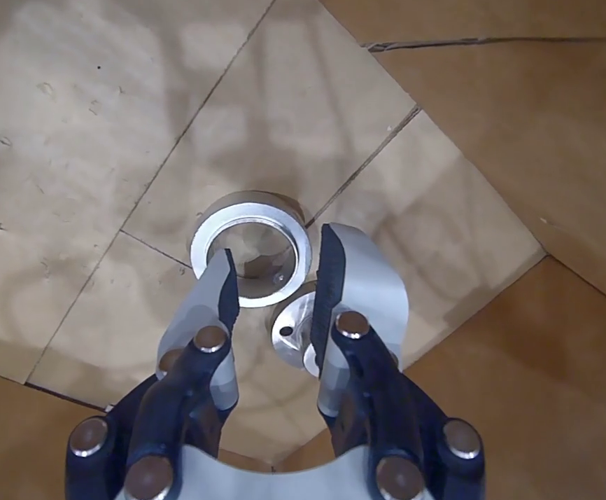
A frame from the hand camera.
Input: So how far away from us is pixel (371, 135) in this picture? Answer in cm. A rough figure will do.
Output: 13 cm
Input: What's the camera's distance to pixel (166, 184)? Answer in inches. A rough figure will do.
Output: 5 in
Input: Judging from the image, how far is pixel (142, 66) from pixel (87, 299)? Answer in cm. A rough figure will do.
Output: 10 cm
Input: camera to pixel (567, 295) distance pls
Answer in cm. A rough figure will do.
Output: 16 cm
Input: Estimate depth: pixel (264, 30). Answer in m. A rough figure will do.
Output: 0.11 m
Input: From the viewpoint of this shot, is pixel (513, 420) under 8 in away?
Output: yes
